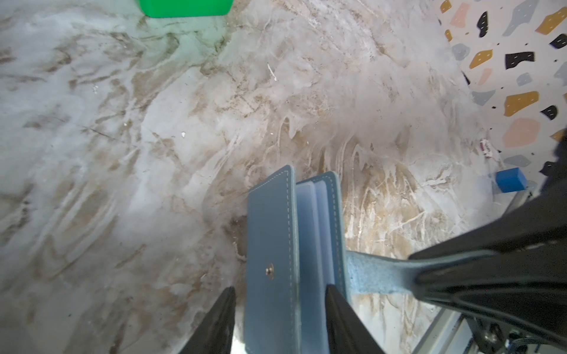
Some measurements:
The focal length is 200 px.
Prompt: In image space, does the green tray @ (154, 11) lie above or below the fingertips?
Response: above

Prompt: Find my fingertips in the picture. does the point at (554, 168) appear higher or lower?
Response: higher

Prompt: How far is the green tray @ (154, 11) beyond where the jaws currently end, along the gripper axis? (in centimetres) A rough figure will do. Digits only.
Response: 14

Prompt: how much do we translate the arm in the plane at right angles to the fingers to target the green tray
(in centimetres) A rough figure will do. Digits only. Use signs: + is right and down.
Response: [-10, -13]

